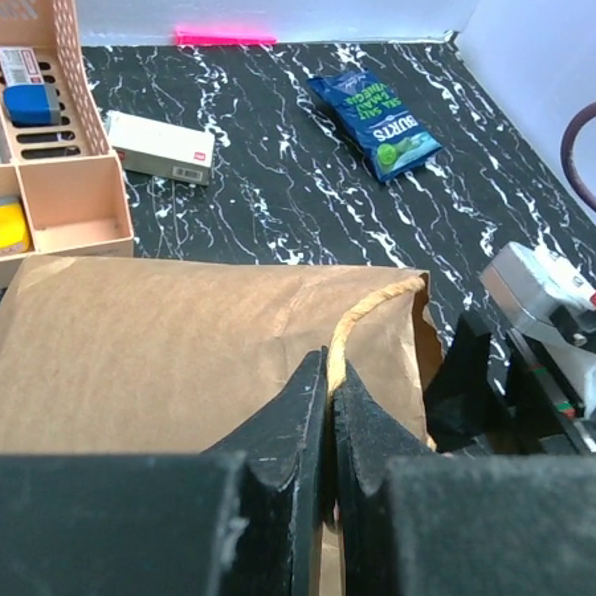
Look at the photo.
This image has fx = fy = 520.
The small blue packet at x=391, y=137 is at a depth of 72.6 centimetres.
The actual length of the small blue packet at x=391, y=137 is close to 17.2 centimetres.
